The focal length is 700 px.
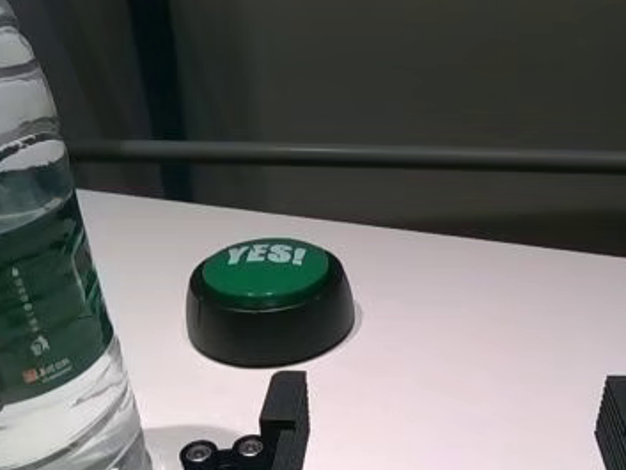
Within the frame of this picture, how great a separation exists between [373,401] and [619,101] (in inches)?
25.26

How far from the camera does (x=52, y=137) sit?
8.96 inches

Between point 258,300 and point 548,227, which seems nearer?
point 258,300

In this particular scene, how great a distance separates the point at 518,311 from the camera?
1.224ft

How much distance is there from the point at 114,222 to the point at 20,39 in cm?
31.0

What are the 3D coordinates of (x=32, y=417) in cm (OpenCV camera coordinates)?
(-8.8, 5.9, 23.0)

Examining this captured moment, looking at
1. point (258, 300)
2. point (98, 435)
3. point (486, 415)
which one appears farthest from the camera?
point (258, 300)

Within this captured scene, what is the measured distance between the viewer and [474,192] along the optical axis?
921 millimetres

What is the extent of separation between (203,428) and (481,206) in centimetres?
68.7

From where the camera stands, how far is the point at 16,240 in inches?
8.45

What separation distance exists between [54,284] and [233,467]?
0.109 metres

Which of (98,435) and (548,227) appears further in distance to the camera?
(548,227)

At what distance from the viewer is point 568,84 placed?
32.19 inches

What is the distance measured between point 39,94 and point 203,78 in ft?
2.487

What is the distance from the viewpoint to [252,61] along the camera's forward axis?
3.041ft

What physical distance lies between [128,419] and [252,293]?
9.5cm

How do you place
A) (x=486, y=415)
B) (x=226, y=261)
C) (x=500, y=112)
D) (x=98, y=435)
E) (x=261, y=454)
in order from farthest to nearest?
(x=500, y=112)
(x=226, y=261)
(x=486, y=415)
(x=98, y=435)
(x=261, y=454)

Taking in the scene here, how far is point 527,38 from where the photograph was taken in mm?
810

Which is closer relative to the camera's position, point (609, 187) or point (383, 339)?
point (383, 339)

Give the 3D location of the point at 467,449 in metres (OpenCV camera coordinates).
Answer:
(0.064, 0.089, 0.279)

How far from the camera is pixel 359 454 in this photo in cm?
28.2

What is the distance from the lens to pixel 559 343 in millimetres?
341

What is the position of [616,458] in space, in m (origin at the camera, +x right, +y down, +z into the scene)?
(0.068, 0.050, 0.145)
